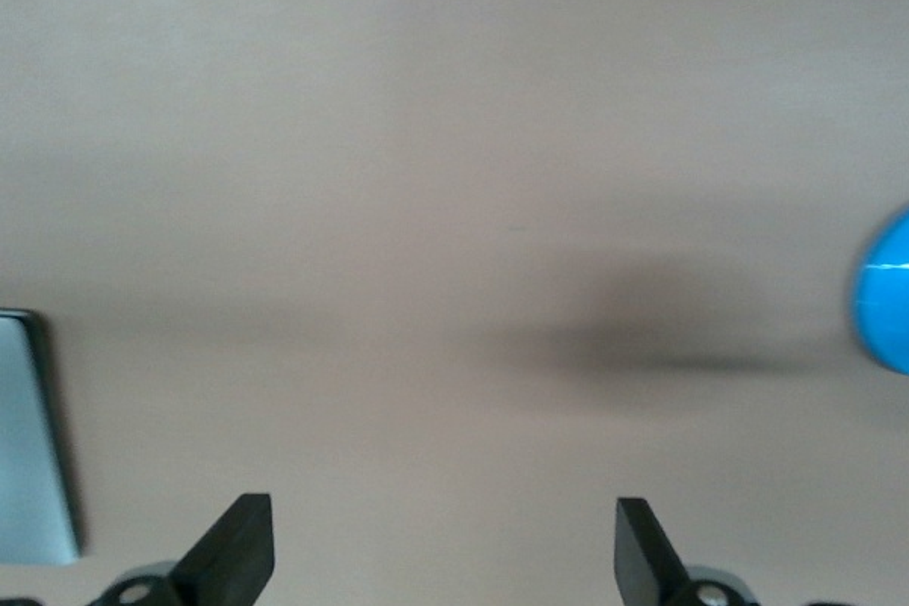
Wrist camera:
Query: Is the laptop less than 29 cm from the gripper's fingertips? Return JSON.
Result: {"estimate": false}
